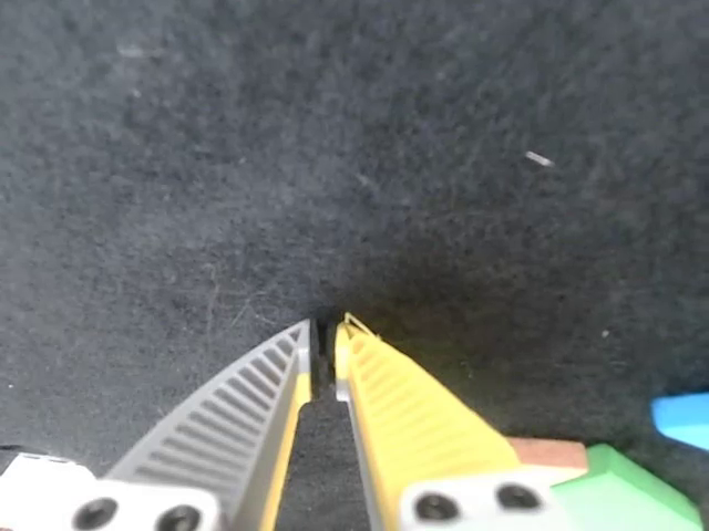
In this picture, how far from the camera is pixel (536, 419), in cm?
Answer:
Approximately 11.4 cm
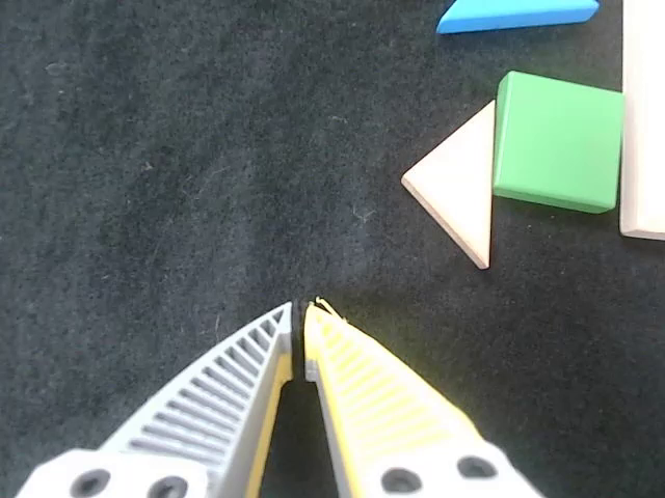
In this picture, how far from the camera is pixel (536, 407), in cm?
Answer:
Approximately 13.5 cm
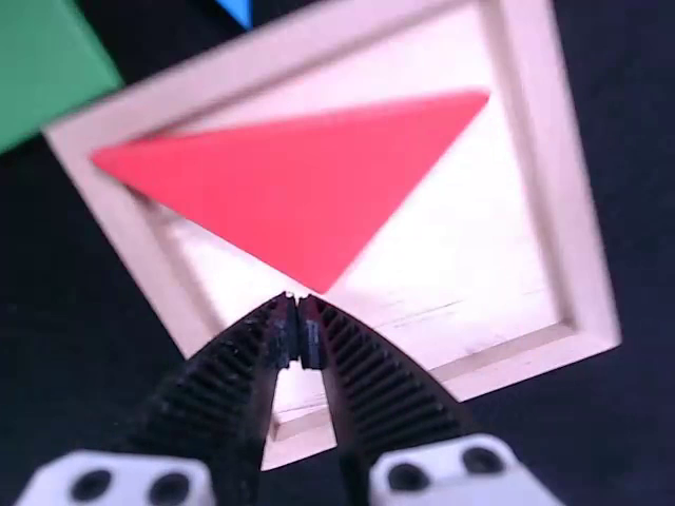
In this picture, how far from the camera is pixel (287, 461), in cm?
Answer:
Approximately 16.7 cm
